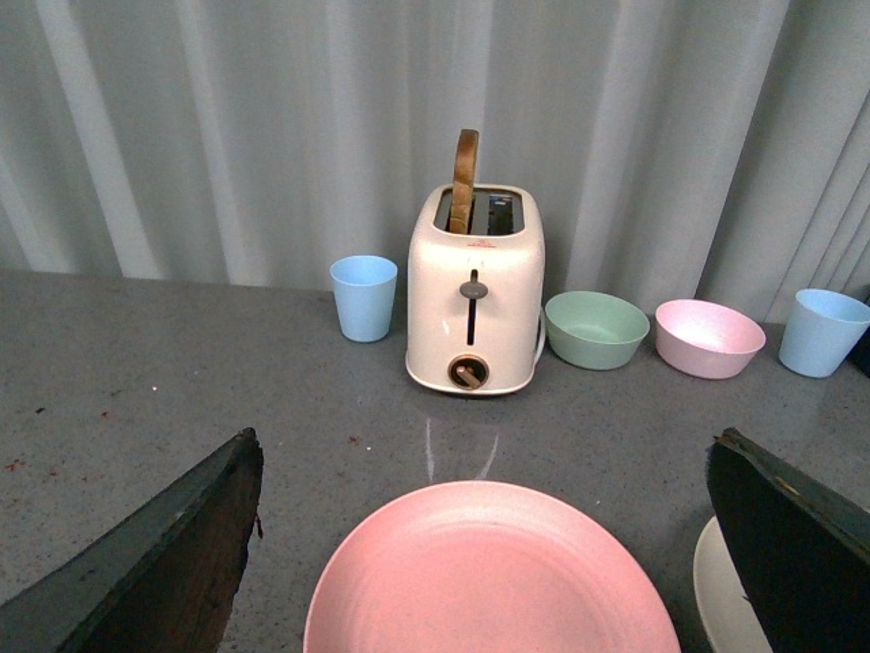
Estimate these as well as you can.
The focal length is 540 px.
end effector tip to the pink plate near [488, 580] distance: 32.9 centimetres
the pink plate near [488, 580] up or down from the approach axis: down
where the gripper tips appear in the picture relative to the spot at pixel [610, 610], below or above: above
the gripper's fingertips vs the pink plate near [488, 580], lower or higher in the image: higher
